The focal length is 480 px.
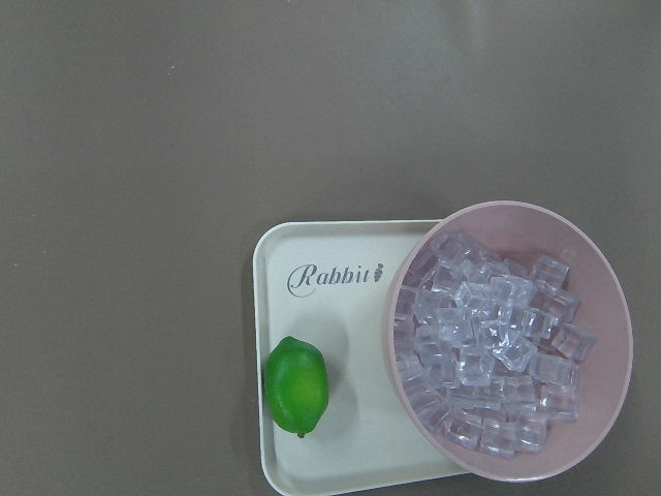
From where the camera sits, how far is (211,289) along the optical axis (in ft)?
1.287

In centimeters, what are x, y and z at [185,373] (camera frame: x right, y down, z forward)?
(-11.5, 9.7, 37.9)

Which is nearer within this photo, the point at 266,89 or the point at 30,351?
the point at 30,351

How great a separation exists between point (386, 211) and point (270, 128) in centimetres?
12.8

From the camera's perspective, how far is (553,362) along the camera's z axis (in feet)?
1.260

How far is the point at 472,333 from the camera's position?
0.368 meters

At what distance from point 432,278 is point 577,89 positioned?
30.2cm

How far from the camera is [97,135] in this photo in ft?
1.271

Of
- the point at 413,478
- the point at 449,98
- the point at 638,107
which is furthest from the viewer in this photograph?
the point at 638,107

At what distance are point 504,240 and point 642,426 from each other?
0.825 feet

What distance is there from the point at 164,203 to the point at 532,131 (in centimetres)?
36.5

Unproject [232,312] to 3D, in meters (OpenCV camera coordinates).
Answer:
(-0.080, 0.051, 0.394)

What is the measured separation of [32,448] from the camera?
346 millimetres

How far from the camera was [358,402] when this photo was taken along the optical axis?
407 millimetres

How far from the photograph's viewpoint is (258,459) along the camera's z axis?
383 mm

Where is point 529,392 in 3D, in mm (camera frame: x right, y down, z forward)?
(157, 112, 380)

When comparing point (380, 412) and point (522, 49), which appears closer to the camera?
point (380, 412)

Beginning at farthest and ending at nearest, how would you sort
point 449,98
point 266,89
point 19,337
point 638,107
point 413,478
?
point 638,107 > point 449,98 > point 266,89 > point 413,478 > point 19,337

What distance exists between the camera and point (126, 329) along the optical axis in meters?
0.373

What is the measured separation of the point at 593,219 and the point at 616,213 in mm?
30

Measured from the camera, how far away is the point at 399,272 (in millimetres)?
339

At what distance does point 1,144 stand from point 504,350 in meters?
0.422
